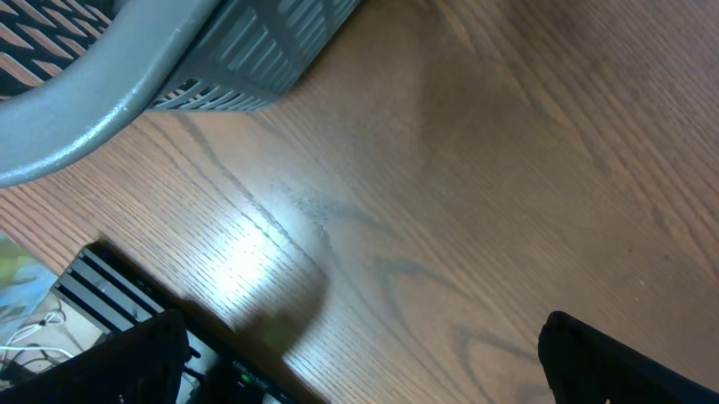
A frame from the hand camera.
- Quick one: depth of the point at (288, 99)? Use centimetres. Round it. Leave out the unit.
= 36
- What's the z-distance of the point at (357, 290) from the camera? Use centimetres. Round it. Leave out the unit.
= 38
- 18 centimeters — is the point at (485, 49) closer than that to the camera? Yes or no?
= no
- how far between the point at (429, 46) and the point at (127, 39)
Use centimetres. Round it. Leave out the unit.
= 31
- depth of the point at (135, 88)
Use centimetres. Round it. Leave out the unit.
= 9
